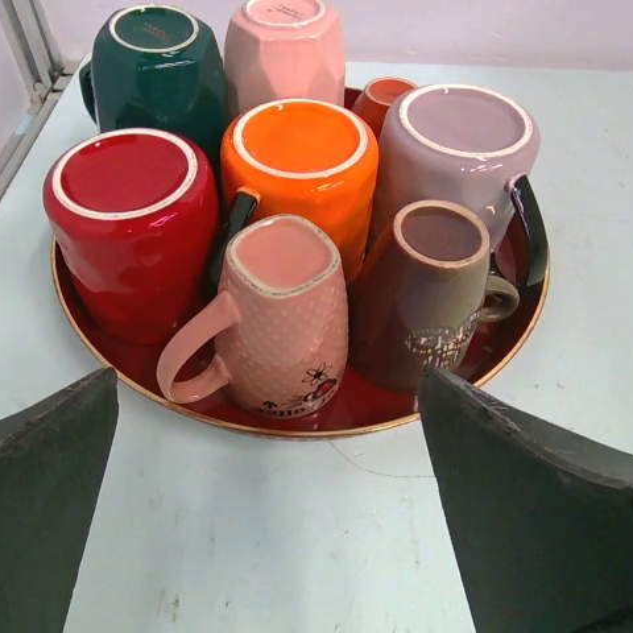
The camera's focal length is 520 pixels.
(1) After a horizontal flip of the image, would the orange mug at (301,157) sit on the right side of the brown mug at (423,284)?
Solution: yes
(2) Measuring how far the brown mug at (423,284) is from the black handle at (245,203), with the tape's end hooked on the brown mug at (423,284), which way does the tape run across the photo: right or left?
Solution: left
(3) If you spun the picture half a turn, which of the orange mug at (301,157) or the brown mug at (423,284) would sit higher in the frame?
Solution: the brown mug
